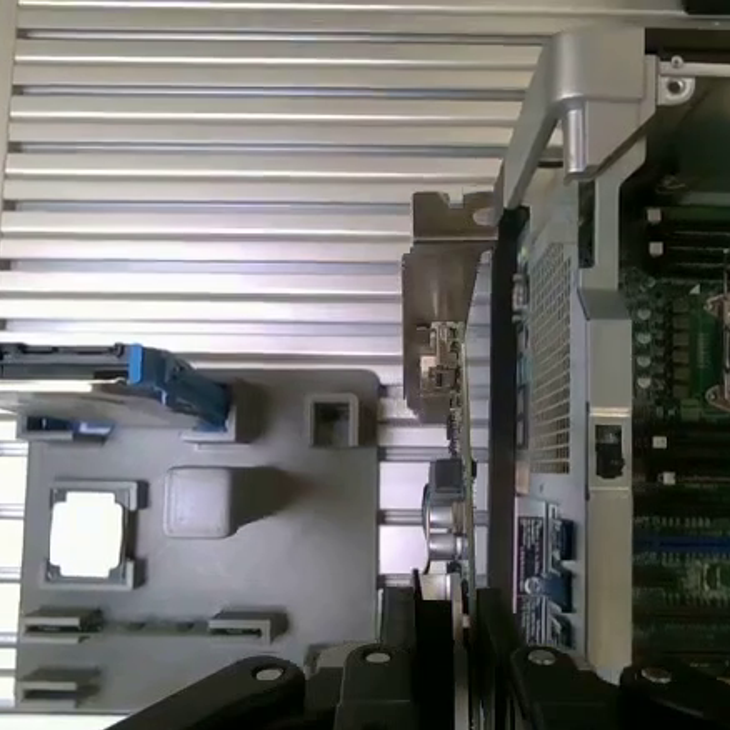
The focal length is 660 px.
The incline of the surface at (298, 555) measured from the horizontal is 1 degree.
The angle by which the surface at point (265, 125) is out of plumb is 90 degrees.
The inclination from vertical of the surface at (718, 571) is 89 degrees.
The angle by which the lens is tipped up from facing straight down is 10 degrees.
